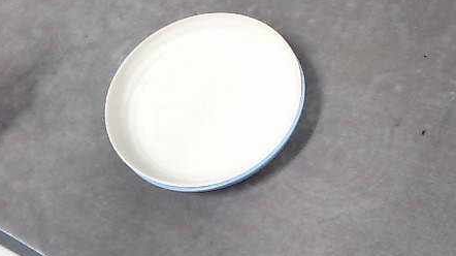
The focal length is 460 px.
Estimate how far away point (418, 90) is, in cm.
44.0
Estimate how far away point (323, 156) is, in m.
0.43
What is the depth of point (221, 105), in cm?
48.0
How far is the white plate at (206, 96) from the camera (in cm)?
45.5
